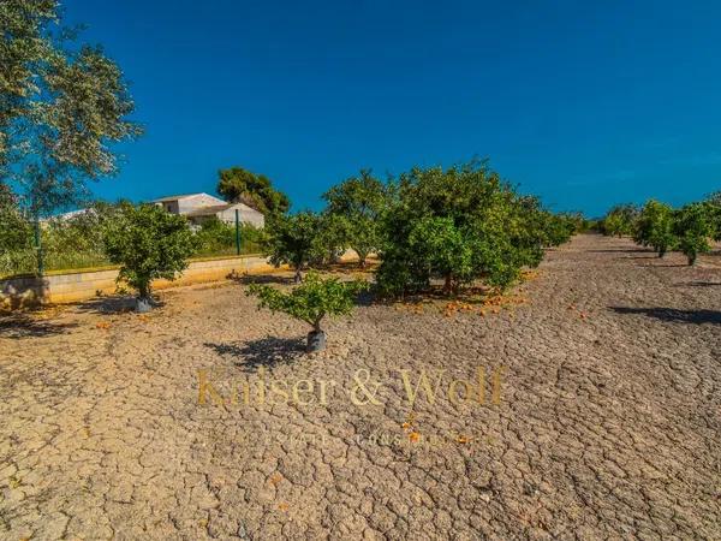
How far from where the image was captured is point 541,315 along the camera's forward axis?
10156 mm

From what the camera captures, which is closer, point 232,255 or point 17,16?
point 17,16

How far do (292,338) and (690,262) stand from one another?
2111 centimetres

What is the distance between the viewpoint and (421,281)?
12.8 m

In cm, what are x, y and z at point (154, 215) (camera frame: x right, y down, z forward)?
(-563, -149, 1146)

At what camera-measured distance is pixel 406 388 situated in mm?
6125

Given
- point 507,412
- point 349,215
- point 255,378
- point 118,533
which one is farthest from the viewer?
point 349,215

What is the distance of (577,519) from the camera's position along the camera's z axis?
359 centimetres

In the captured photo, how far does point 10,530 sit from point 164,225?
9118 millimetres

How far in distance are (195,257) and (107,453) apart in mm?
13797

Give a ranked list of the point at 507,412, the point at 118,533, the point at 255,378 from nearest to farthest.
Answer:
the point at 118,533
the point at 507,412
the point at 255,378

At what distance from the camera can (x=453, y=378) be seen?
647 centimetres

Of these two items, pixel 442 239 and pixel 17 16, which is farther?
pixel 442 239

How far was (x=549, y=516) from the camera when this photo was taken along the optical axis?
364cm

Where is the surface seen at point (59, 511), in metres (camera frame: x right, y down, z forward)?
(-2.75, 2.20, 3.84)

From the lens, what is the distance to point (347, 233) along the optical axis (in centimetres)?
1944

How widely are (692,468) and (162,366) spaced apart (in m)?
7.47

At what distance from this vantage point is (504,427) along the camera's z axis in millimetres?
5020

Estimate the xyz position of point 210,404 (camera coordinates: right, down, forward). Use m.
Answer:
(-2.06, 1.84, 5.77)

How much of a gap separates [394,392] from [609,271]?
1670cm

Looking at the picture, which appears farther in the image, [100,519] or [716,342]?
[716,342]

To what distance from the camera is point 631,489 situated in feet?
12.9

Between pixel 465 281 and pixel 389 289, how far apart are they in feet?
8.29
